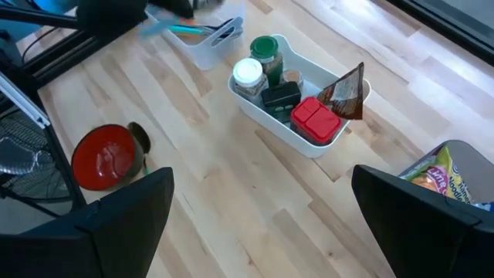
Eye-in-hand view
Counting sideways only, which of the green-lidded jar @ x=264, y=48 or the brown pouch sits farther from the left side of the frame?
the brown pouch

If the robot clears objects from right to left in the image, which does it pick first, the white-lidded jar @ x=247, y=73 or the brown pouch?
the brown pouch

